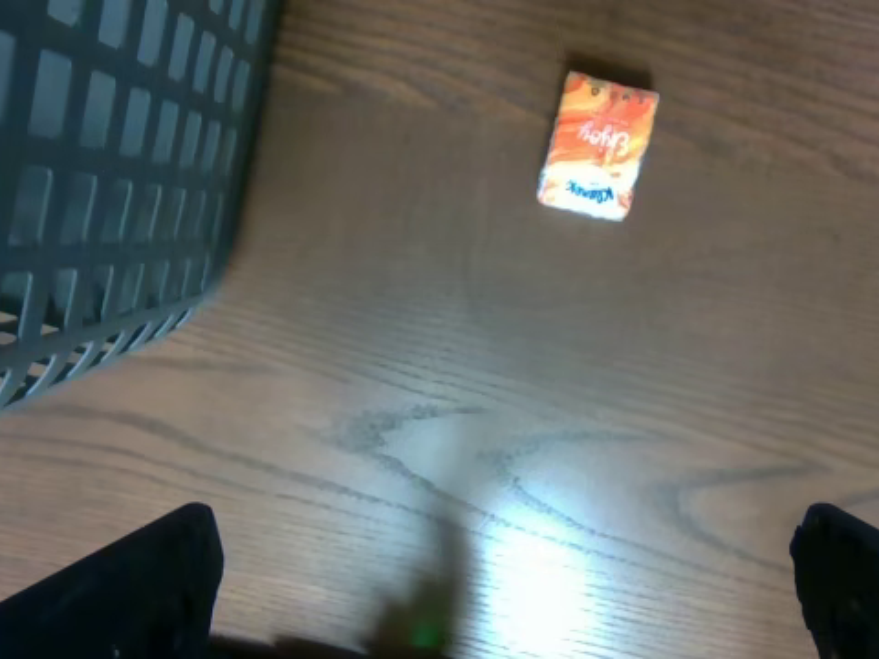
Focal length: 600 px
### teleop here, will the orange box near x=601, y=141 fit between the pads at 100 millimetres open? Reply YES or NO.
YES

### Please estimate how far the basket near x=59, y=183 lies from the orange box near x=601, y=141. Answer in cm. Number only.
25.3

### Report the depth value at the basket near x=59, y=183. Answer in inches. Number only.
7.8

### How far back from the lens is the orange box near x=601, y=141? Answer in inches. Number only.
13.2

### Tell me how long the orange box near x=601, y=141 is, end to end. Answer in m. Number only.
0.075

